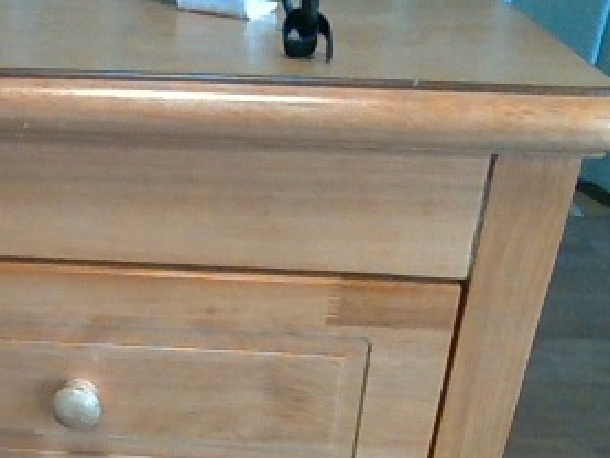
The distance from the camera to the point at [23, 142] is 38.6 cm.
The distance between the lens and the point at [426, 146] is 38.9 cm.
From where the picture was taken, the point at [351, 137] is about 38.4 cm away.
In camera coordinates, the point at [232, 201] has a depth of 40.4 cm.
